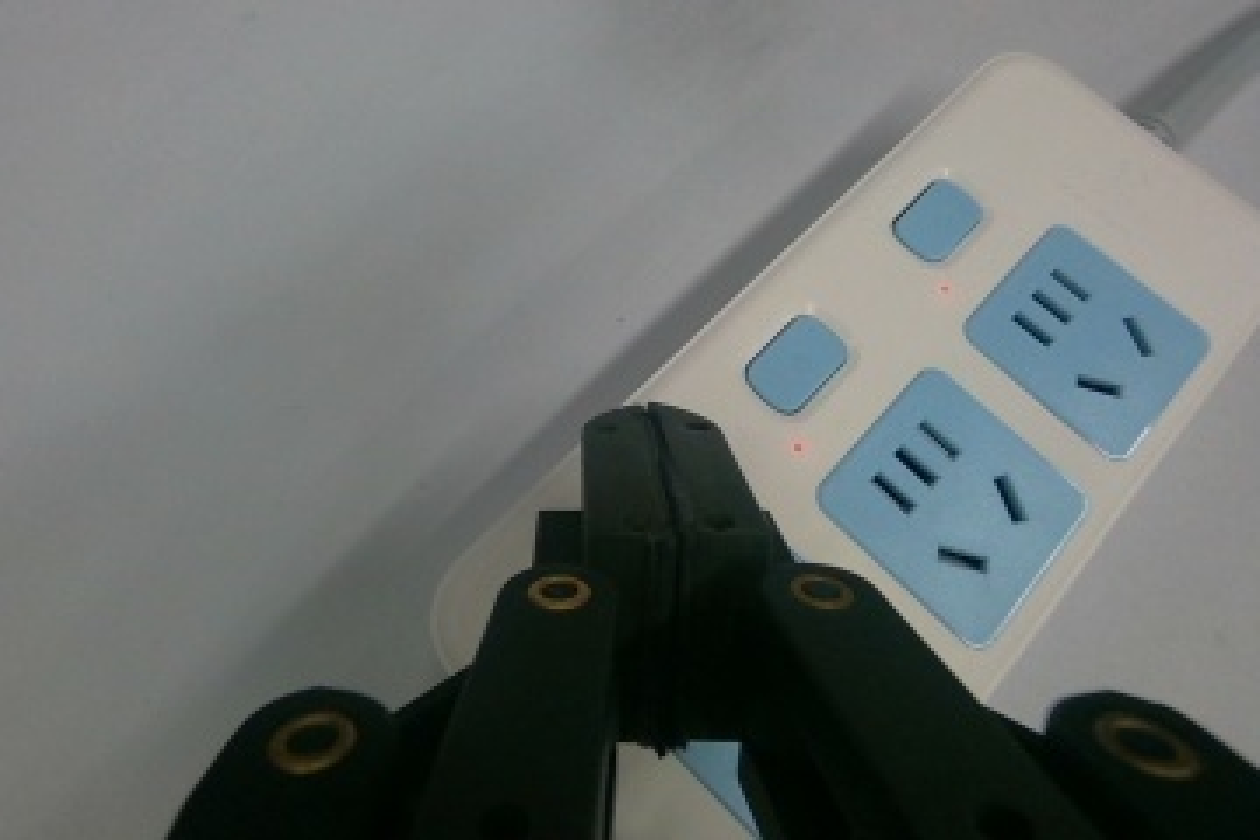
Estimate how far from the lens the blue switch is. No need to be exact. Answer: 5 in
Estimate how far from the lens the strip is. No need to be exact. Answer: 5 in
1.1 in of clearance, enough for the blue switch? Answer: Yep
